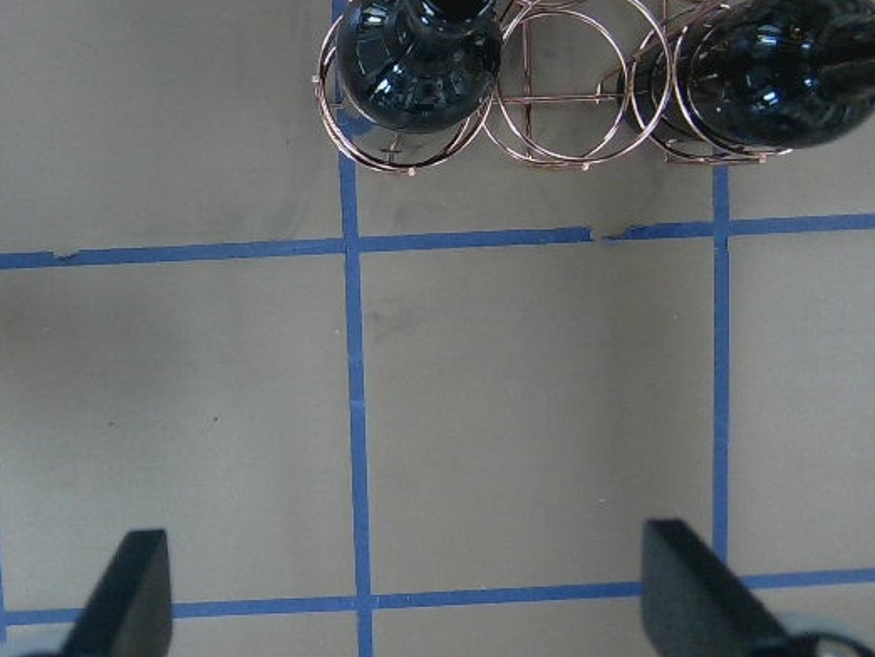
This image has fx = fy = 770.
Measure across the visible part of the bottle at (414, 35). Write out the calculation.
Physical size ≈ 6.8 cm
Opposite edges: (337, 35), (500, 35)
Size in pixels = 500 − 337 = 163 px
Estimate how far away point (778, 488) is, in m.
0.51
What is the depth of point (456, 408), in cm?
50.6
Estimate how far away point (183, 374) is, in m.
0.50
